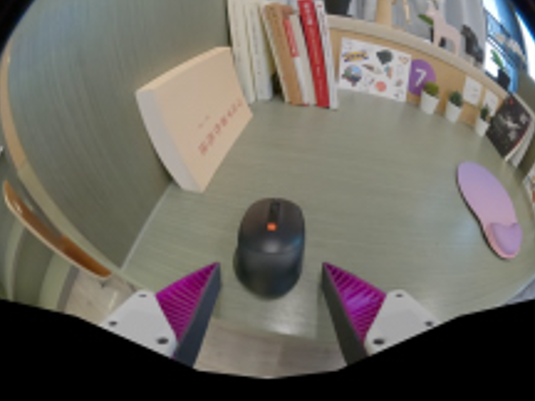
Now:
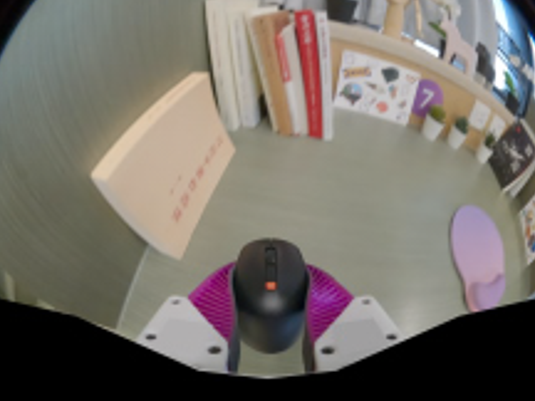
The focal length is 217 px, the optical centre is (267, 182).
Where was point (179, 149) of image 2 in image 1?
[208, 95]
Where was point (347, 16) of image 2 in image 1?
[343, 9]
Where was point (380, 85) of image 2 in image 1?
[376, 66]
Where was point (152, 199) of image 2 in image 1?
[184, 125]
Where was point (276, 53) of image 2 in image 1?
[285, 33]
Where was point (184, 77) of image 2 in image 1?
[210, 49]
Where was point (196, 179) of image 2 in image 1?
[221, 125]
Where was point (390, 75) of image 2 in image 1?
[384, 57]
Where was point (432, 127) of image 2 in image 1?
[428, 102]
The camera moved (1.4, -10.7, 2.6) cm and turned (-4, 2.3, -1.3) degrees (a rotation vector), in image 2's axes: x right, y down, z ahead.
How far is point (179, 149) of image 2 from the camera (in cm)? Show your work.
In image 1: (208, 95)
Lens distortion: too large to triangulate
Depth ≈ 24.9 cm
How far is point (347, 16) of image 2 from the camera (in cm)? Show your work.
In image 1: (343, 9)
Lens distortion: too large to triangulate
Depth ≈ 38.5 cm
